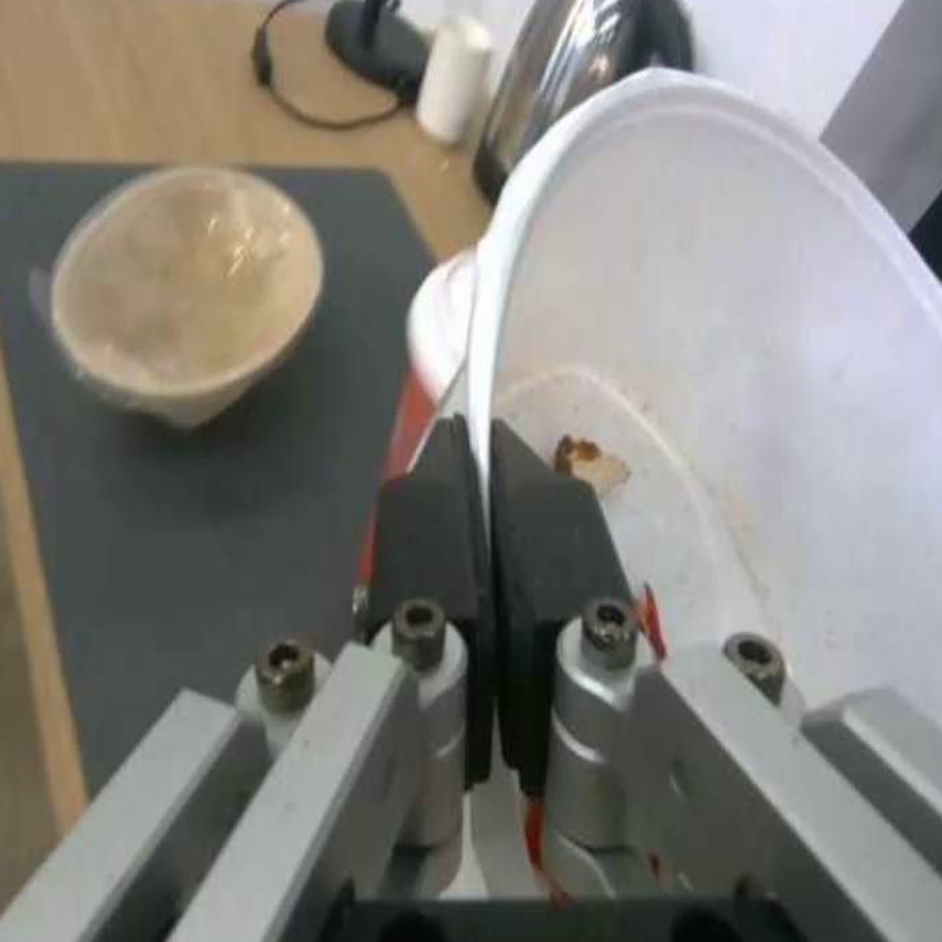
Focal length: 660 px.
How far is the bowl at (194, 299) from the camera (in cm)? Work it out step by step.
True span ≈ 16.3 cm
Opposite edges: (106, 197), (260, 376)
Apparent span = sqrt((260 - 106)^2 + (376 - 197)^2) = 236 px
Depth = focal length * true span / apparent span = 660 * 16.3 / 236 = 45.6 cm
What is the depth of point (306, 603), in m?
0.427
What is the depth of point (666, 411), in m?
0.227
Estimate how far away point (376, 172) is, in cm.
73.0
